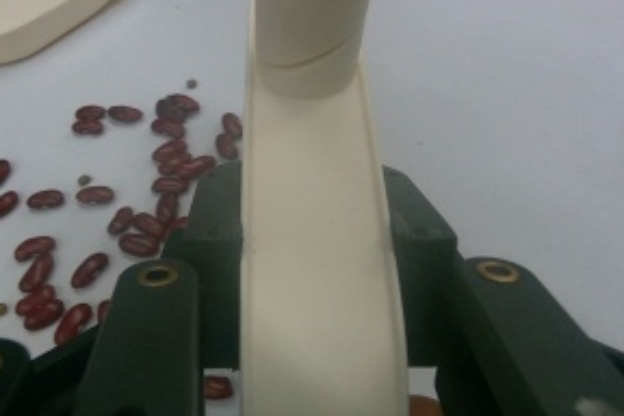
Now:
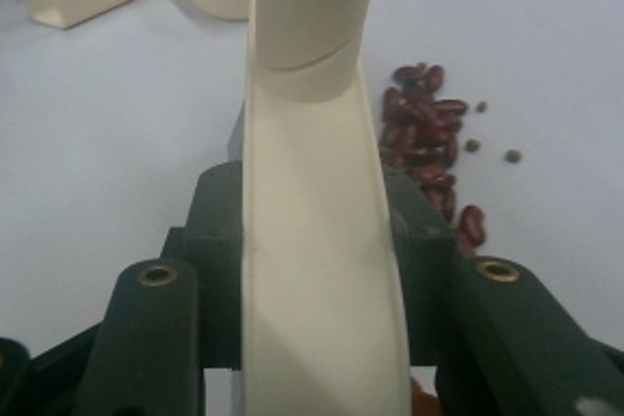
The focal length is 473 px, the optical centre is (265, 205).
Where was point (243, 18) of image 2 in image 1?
[12, 60]
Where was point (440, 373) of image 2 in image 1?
on the gripper
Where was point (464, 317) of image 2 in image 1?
on the gripper
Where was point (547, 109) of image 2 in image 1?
hidden
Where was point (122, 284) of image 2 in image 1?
on the gripper
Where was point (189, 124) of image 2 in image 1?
out of view
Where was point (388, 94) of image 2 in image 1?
[162, 115]
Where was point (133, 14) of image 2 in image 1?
out of view
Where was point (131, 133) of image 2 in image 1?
out of view
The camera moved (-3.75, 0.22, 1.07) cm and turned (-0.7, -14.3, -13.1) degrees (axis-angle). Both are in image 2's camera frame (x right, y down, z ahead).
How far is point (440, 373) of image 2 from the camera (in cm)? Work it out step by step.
Match in image 1: it moves with the camera, so can't triangulate
Depth by eye: about 7.8 cm
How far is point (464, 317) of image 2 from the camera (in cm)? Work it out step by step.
Match in image 1: it moves with the camera, so can't triangulate
Depth by eye: about 6.9 cm
